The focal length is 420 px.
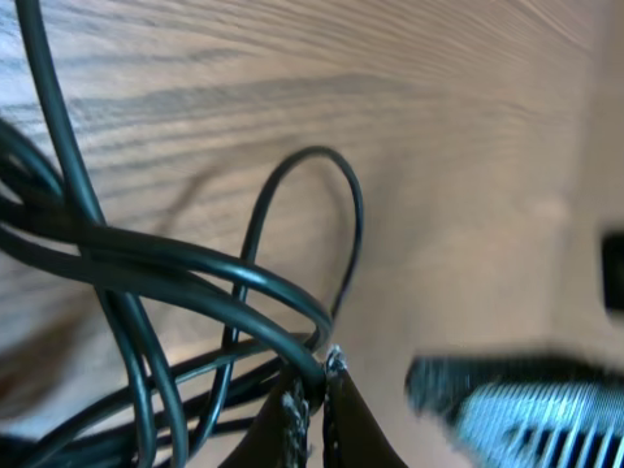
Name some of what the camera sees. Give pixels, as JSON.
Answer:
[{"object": "cables", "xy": [165, 260]}]

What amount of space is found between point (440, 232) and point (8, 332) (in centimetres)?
28.8

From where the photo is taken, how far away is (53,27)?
12.5 centimetres

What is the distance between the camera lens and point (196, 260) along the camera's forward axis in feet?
0.276

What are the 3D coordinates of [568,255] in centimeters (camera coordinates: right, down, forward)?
(43.9, 3.7, 70.6)

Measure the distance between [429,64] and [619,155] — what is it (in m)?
0.534

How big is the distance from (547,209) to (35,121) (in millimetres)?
605

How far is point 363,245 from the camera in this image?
26.4 cm

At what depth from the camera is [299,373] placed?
0.277ft

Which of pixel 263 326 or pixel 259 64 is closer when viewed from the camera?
pixel 263 326

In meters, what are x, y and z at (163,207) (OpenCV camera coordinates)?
(-0.056, -0.010, 0.162)

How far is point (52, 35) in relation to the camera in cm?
12.5

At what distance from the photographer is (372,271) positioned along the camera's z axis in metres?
0.279

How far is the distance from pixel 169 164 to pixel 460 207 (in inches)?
10.60

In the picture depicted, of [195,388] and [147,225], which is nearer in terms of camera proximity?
[147,225]

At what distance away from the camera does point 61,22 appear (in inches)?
4.95

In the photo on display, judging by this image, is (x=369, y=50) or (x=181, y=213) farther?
(x=369, y=50)

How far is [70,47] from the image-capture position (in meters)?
0.129
